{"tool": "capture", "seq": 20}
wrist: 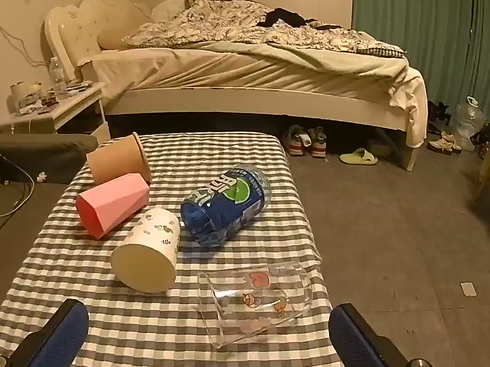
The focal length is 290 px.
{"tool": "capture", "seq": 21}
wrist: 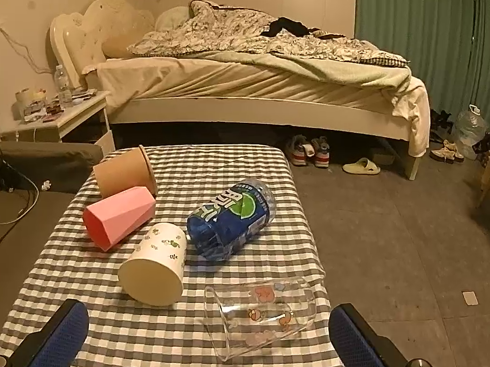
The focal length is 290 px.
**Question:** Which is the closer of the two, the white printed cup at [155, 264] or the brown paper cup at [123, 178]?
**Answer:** white printed cup

